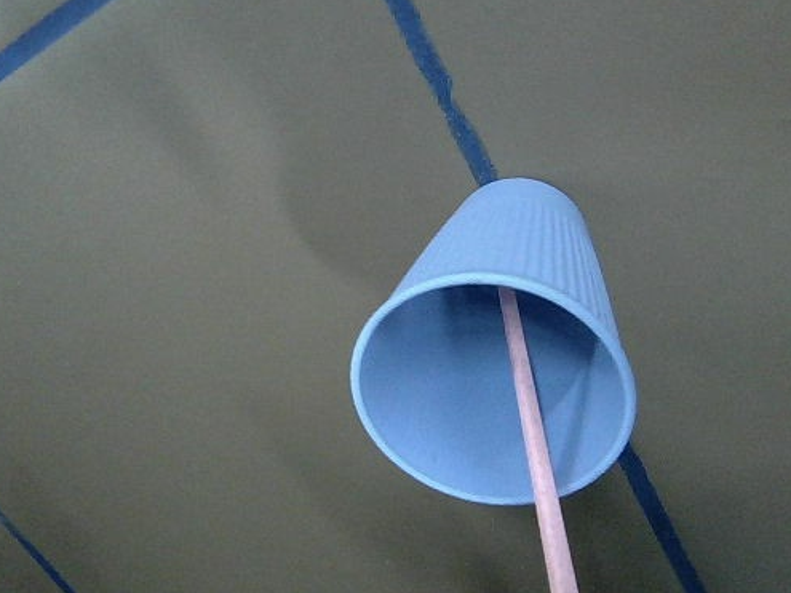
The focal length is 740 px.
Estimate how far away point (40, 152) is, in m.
0.343
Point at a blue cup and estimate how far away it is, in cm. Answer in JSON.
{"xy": [432, 374], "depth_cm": 25.9}
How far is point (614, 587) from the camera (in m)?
0.378
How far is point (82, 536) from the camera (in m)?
0.473
